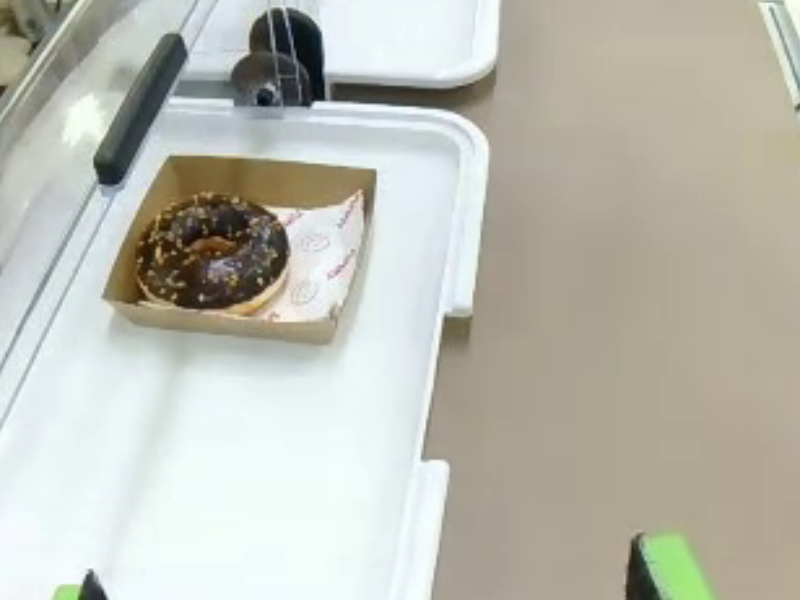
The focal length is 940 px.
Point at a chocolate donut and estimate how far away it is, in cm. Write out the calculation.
Location: (214, 253)
Edge pixels: (137, 244), (287, 259)
Size in the image = √((287 - 137)² + (259 - 244)²) = 151 px
True size ≈ 9.2 cm
Distance = focal length · true size / size in the image = 940 · 9.2 / 151 = 57.3 cm
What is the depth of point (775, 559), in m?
0.424
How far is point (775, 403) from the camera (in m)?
0.485
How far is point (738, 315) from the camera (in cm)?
52.8
